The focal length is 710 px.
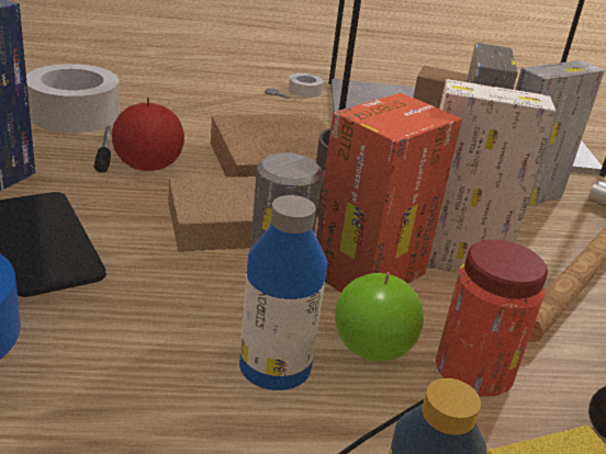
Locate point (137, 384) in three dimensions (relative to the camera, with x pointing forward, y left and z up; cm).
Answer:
(53.3, 12.3, -11.7)

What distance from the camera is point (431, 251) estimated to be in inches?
27.52

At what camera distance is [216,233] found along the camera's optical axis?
686mm

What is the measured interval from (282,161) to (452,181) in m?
0.176

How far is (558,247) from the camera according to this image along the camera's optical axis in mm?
772

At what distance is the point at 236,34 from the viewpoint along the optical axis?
51.25 inches

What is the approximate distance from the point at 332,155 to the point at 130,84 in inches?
20.77

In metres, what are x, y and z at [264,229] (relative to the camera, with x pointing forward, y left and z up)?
(0.578, 0.031, -0.002)

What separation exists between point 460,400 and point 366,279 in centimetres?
19.1

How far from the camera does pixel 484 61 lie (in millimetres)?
739

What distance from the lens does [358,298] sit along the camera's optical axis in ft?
1.818

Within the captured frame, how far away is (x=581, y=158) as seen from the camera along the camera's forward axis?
0.964m

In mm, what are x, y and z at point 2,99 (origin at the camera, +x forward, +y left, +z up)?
(709, 296, 126)

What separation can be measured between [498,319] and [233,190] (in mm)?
326

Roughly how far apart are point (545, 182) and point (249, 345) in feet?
1.539

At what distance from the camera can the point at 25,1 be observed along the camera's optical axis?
1.331 meters

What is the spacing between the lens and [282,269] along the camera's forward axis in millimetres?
490

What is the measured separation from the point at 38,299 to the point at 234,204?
205 millimetres
